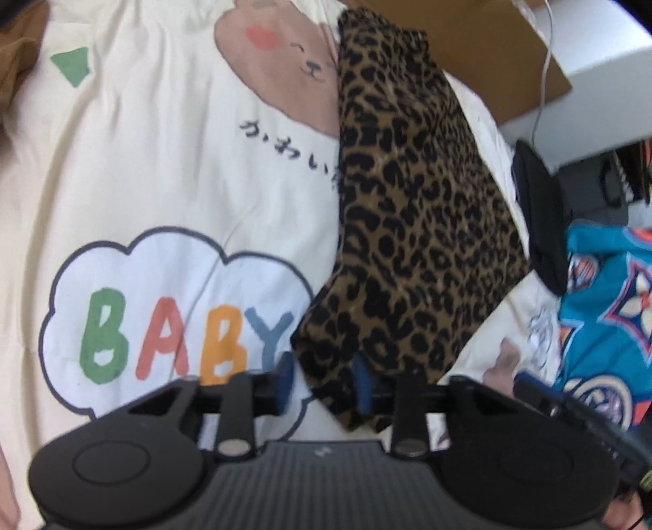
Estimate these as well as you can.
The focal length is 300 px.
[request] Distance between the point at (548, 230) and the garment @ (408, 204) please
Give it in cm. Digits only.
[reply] 41.2
